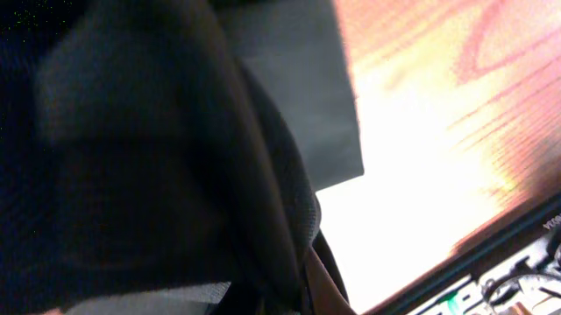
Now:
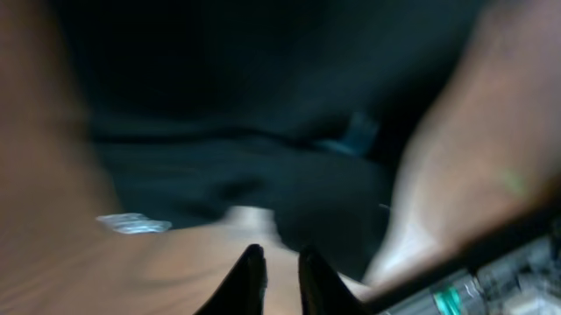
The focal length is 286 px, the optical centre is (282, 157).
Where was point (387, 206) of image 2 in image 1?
hidden
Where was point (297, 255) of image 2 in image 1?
hidden
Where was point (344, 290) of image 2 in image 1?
on the gripper
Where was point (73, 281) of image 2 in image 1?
out of view
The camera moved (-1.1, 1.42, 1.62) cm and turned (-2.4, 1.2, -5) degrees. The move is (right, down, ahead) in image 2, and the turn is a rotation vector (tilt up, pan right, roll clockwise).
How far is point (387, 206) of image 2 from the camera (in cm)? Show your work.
Match in image 1: hidden, so can't triangulate
Depth by eye ≈ 24.0 cm
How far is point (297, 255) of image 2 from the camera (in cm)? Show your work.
Match in image 1: hidden, so can't triangulate
Depth by eye ≈ 24.8 cm
